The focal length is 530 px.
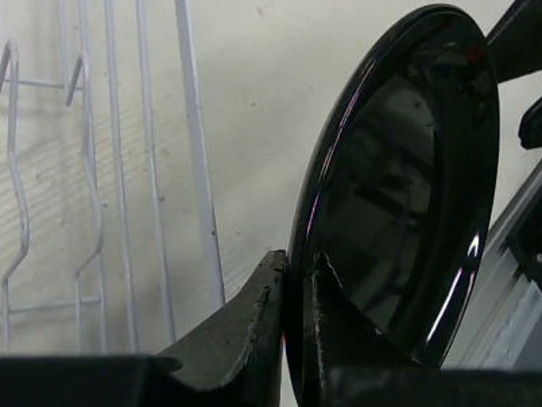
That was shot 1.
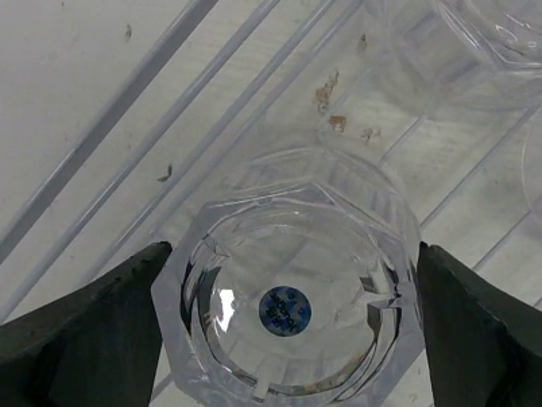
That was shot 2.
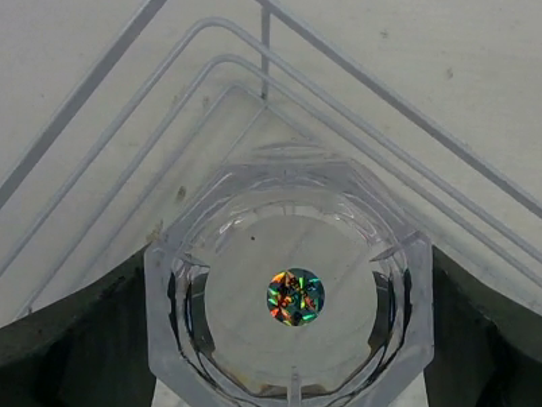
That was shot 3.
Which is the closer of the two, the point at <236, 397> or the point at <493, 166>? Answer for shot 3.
point at <236, 397>
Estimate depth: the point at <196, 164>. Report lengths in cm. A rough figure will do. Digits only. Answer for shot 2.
25
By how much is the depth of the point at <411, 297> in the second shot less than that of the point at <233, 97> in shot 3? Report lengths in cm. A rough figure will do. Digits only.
17
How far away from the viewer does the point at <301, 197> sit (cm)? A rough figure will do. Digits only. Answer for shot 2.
13
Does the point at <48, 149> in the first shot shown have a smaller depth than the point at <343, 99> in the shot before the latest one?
no
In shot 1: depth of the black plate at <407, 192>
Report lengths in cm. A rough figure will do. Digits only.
21
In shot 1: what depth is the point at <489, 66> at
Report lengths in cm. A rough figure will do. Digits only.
20
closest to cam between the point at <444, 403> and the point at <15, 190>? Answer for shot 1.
point at <444, 403>
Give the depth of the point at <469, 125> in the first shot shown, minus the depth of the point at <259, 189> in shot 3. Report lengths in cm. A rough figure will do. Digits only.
8
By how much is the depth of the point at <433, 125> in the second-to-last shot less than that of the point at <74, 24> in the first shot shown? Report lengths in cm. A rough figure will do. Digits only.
9
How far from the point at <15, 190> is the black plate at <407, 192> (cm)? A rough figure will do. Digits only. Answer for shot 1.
19
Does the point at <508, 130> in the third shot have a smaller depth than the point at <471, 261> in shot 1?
no
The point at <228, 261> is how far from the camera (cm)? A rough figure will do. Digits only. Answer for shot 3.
14
